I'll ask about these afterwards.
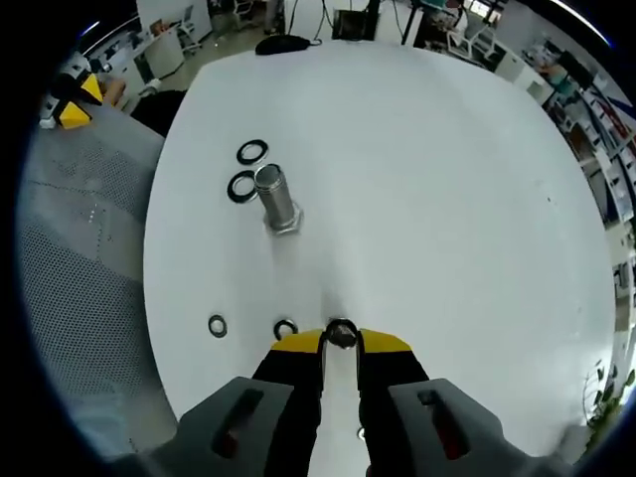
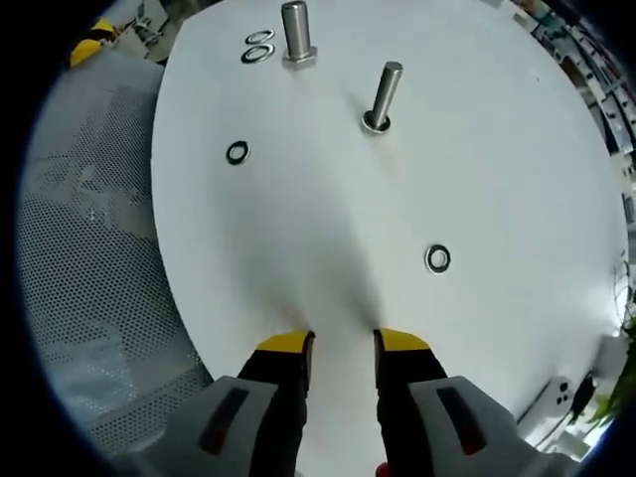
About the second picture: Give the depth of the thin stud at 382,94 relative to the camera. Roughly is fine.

about 10 centimeters

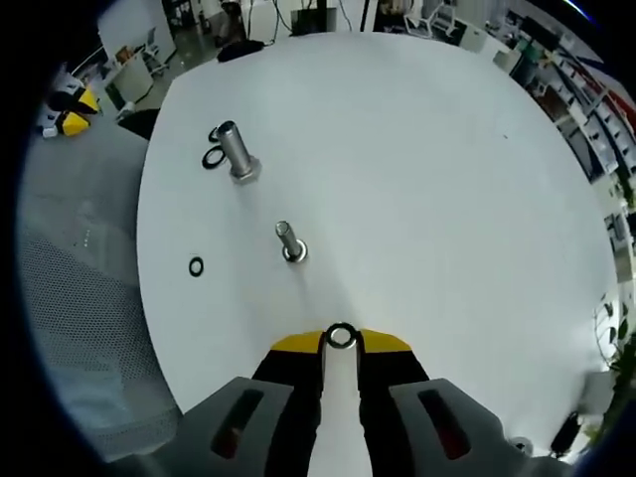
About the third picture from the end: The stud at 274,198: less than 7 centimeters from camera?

no

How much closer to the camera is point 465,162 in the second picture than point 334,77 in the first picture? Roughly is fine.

13 centimeters

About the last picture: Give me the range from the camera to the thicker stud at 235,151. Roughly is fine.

about 16 centimeters

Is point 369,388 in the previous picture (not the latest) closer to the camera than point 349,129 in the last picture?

yes

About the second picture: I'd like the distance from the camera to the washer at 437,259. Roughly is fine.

about 13 centimeters

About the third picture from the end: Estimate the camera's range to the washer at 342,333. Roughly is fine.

about 12 centimeters

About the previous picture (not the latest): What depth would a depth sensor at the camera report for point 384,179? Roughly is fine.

about 13 centimeters

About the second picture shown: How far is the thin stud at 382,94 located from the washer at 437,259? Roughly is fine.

about 11 centimeters

